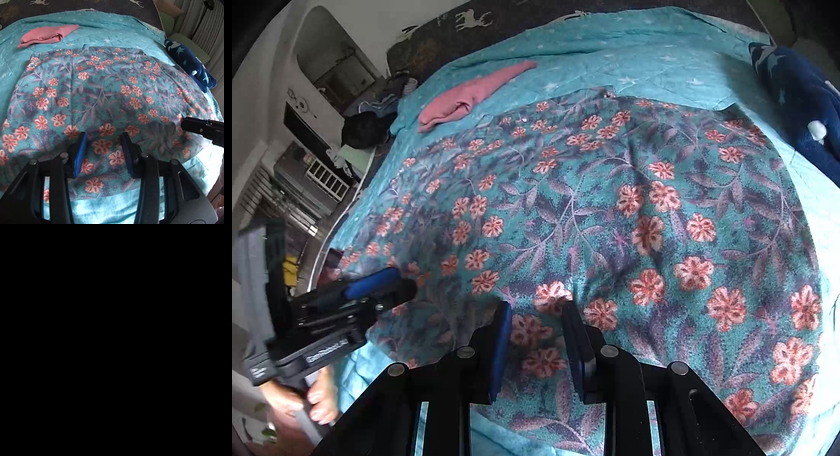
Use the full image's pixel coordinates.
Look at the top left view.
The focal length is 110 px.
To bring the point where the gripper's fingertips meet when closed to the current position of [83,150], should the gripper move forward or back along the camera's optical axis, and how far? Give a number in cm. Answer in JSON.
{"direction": "back", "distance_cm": 3.3}

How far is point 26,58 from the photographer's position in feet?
0.626

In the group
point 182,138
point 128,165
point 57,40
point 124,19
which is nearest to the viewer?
point 128,165

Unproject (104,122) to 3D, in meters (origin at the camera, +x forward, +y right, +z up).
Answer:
(0.133, -0.009, -0.013)

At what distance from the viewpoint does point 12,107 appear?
0.096 meters

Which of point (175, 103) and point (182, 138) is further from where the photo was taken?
point (175, 103)

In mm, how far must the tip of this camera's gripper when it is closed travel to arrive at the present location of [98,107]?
41

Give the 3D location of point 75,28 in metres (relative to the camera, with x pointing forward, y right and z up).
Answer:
(0.342, -0.152, 0.372)

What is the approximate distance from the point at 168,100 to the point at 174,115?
3.2cm

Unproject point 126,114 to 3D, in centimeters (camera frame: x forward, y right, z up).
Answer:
(14.4, 2.0, -0.4)

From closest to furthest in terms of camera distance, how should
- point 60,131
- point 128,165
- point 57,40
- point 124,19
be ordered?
point 128,165 < point 60,131 < point 57,40 < point 124,19

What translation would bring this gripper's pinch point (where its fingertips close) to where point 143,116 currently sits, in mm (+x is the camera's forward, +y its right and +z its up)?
(17, 56, 24)

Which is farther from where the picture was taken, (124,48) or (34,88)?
(124,48)

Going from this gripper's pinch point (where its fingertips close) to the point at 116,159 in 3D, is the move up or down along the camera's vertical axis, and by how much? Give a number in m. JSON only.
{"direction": "down", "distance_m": 0.021}

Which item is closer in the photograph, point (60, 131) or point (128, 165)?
point (128, 165)

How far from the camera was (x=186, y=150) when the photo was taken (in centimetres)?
12.8

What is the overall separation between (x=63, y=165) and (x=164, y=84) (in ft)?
0.747

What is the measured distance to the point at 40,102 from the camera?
11.9cm

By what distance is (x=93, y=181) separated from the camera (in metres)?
0.093

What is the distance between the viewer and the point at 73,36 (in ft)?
0.935

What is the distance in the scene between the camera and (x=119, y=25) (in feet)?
1.974

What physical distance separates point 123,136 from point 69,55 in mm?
197

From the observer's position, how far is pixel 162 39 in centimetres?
75.9

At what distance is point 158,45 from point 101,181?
24.62 inches

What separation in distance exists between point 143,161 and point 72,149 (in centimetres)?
6.1

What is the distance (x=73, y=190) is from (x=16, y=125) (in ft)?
0.328

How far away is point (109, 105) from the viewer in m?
0.150
